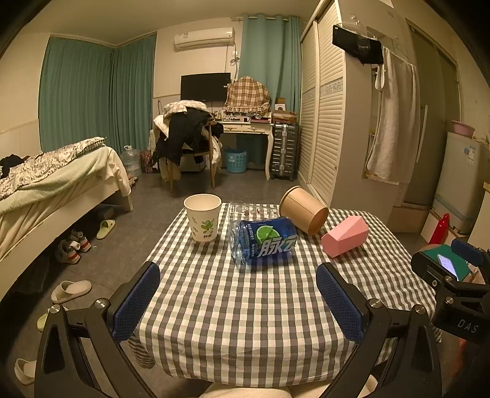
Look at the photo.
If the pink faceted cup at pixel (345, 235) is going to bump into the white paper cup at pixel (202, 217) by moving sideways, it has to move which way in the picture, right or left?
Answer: Left
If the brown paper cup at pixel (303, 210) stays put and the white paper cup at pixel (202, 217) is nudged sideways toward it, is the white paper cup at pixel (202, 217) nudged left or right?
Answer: Right
